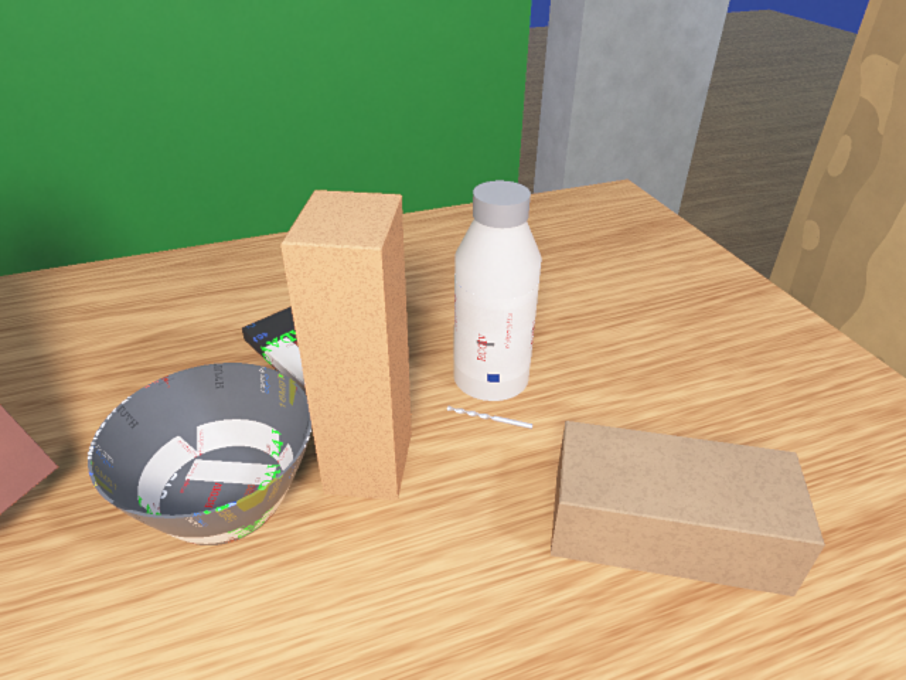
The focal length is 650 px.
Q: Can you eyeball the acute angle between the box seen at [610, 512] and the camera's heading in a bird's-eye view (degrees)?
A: 80 deg
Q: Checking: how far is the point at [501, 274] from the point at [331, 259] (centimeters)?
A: 11.8 centimeters
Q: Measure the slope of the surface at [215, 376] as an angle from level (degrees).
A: 71 deg
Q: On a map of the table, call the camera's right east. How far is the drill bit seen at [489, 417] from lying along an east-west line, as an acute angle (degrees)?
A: 17 deg
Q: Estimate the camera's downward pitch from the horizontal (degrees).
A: 38 deg
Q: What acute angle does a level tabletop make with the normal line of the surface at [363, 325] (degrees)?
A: 0 deg
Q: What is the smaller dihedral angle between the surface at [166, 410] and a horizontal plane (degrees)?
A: 68 deg
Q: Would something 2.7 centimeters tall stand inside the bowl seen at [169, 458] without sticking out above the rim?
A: Yes
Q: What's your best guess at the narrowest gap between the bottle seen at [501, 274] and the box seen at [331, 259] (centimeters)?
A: 4.8 centimeters
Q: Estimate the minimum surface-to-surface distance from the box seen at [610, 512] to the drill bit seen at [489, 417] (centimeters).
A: 3.4 centimeters
